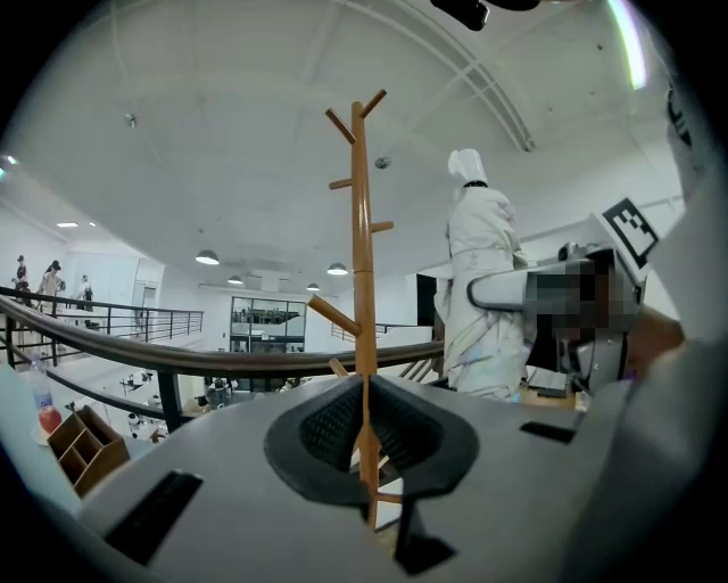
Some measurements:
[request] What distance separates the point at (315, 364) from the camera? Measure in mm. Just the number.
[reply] 618
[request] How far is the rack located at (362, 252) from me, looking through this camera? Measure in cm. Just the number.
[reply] 27.2
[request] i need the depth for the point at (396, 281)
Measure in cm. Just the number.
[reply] 479.4
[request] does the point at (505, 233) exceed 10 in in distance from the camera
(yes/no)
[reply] no
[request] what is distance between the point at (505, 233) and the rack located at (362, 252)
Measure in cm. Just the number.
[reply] 19.6
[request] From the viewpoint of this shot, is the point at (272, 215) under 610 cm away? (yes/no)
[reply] yes
